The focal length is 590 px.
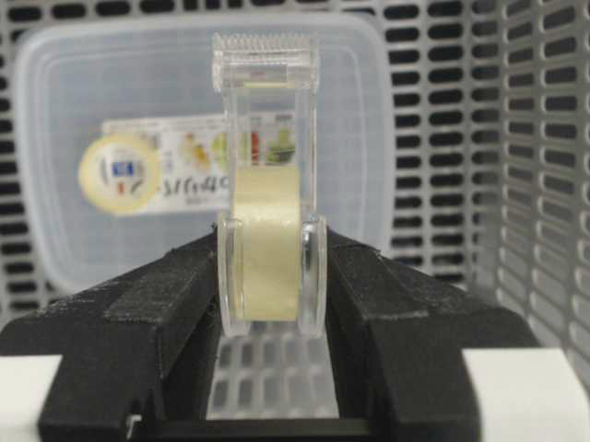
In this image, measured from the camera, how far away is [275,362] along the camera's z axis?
15.33 inches

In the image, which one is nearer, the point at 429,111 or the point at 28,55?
the point at 28,55

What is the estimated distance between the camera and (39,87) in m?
0.321

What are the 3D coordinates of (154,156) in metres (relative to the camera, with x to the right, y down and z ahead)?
(-0.072, -0.034, 0.326)

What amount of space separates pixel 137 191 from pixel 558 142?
241mm

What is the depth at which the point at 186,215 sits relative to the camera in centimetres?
33.9

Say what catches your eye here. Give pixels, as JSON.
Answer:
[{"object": "clear plastic box", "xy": [74, 138]}, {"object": "tape dispenser", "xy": [268, 185]}]

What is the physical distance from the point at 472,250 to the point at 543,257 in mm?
71

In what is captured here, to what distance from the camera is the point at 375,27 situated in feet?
1.052

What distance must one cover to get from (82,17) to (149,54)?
104mm

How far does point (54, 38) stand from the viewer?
31.7 centimetres

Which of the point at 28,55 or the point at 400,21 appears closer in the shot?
the point at 28,55

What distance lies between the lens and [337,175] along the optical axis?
337 millimetres

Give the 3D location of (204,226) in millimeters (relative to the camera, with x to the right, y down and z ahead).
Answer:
(-46, 5, 341)

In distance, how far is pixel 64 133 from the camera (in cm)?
32.8

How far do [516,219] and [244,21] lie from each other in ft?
0.717

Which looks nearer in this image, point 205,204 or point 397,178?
point 205,204

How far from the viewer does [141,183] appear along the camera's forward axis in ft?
1.083
